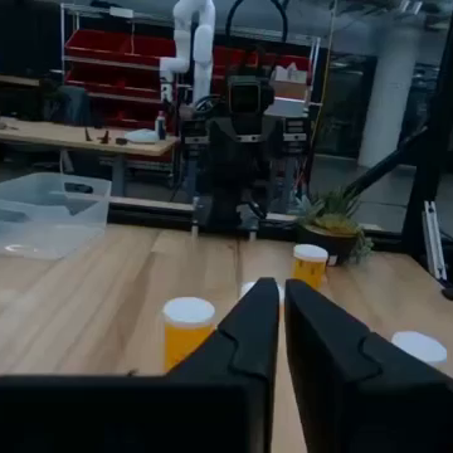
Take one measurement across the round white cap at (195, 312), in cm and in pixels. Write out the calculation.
Actual span ≈ 4.6 cm
Opposite edges: (162, 312), (214, 312)
Span in pixels = 214 - 162 = 52 px
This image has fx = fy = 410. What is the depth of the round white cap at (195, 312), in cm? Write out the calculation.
Depth = focal length * actual span / span in pixels = 410 * 4.6 / 52 = 36.3 cm
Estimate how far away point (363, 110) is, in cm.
453.5
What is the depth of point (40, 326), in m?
0.422
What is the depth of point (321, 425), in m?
0.073
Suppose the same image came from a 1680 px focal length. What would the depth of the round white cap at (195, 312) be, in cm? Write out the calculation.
Depth = focal length * actual span / span in pixels = 1680 * 4.6 / 52 = 148.6 cm
